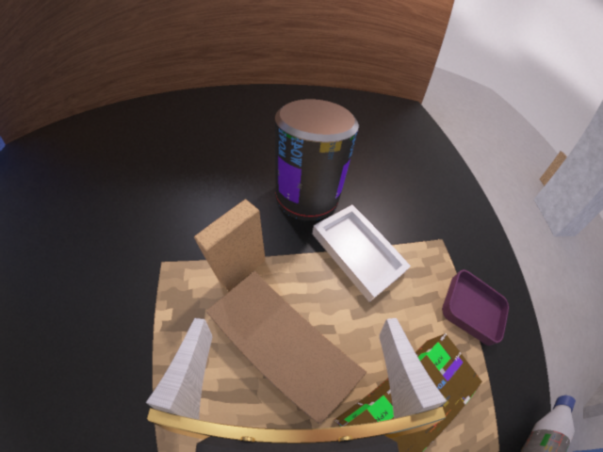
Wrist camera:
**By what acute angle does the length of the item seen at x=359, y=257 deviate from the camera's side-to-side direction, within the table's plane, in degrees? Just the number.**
55

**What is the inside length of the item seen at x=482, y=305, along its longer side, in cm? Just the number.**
8.2

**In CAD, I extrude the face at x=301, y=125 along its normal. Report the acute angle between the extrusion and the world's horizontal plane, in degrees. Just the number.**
89

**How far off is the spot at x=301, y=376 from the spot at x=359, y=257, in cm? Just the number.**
12.6

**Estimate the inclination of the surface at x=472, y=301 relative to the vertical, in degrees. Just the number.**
90

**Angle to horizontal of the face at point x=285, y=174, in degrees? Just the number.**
90

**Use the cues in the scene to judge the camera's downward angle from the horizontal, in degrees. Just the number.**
54

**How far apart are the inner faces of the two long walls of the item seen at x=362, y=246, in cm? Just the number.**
4.1

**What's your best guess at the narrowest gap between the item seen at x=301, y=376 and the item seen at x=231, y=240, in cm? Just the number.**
0.8

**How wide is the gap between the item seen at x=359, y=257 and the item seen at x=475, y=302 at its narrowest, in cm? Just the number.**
5.5

